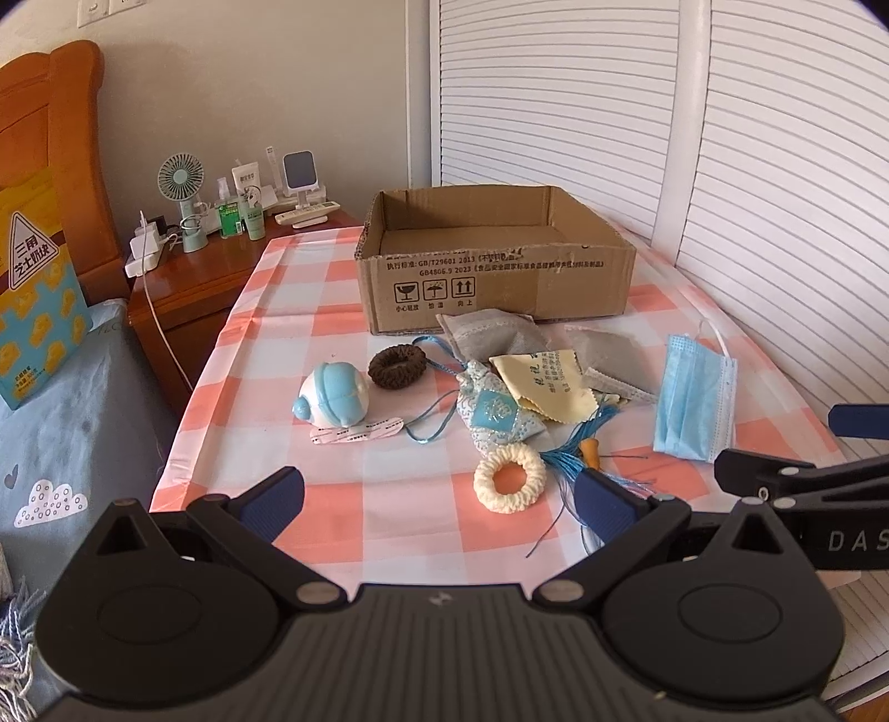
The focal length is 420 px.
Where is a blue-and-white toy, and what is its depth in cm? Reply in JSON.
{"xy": [334, 397], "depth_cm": 26.4}
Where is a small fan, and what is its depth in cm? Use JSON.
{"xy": [180, 176], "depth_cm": 65.1}
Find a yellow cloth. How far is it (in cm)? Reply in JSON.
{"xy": [544, 384], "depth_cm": 31.4}
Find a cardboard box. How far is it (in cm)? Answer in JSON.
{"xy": [489, 269], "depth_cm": 34.2}
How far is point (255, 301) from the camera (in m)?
0.427
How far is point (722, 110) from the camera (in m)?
0.360
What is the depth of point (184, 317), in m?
0.611
